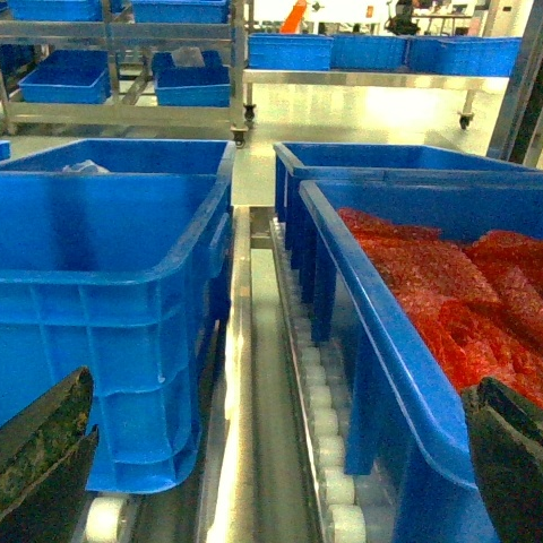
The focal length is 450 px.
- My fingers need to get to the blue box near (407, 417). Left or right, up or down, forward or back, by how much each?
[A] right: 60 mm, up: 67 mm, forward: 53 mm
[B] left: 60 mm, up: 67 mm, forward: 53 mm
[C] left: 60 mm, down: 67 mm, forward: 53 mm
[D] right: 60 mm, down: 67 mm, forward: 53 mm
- D
